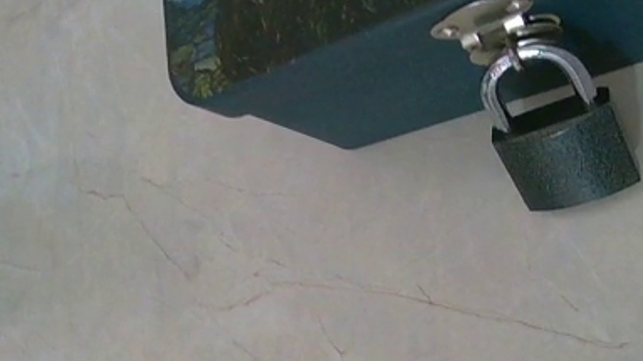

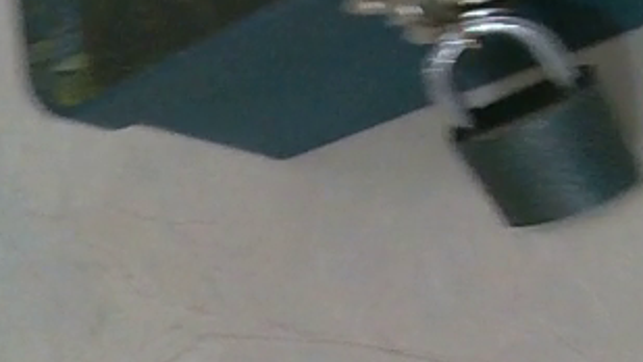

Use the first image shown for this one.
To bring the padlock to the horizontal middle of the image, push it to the left.
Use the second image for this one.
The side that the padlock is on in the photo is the right.
